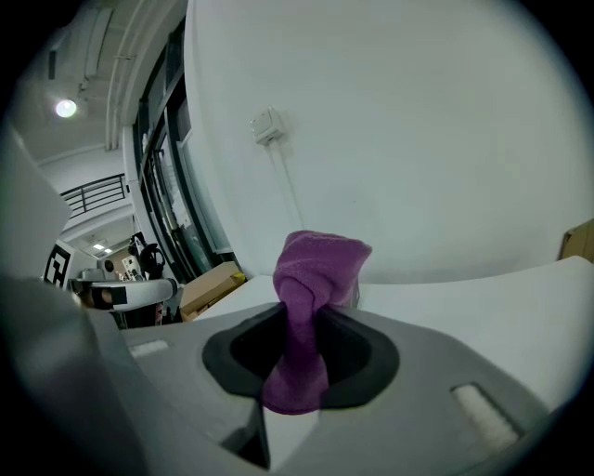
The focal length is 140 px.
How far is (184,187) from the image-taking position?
3.921ft

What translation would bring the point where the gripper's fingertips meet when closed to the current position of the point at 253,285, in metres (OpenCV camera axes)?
(-0.174, 0.149, 0.423)

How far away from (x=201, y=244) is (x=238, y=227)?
111.3 cm

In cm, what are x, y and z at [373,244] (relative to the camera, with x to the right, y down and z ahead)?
(20.6, 2.4, 36.2)

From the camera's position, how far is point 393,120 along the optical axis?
0.235 metres

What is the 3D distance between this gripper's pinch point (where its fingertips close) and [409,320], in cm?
25.5

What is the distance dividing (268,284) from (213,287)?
24.0 centimetres

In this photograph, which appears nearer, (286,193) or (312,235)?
(312,235)

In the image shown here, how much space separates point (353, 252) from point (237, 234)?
569mm

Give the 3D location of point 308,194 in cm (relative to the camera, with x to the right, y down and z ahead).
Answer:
(2.8, -11.9, 40.2)

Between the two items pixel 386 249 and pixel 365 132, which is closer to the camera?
pixel 365 132

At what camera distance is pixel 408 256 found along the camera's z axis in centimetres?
32.4

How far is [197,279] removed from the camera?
611 millimetres

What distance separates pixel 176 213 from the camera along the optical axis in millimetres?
1595

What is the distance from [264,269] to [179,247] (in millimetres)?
2070

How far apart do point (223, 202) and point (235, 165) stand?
165mm

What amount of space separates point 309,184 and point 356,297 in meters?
0.315

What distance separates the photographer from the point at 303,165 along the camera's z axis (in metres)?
0.378

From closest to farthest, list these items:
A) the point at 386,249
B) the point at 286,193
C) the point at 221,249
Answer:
the point at 386,249, the point at 286,193, the point at 221,249

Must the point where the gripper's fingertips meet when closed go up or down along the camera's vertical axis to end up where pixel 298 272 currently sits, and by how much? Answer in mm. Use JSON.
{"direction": "up", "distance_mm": 26}

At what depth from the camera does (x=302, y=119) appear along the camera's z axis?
32.7cm

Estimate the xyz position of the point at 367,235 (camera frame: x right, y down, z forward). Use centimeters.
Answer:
(18.7, 0.1, 36.4)

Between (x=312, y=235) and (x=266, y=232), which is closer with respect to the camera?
(x=312, y=235)

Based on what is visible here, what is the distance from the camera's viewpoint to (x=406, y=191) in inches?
11.13

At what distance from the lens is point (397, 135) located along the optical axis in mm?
245

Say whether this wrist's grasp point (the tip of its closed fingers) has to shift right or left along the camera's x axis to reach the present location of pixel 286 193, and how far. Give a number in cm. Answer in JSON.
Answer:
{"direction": "left", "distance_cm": 3.4}

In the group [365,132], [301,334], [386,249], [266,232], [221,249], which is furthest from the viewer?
[221,249]
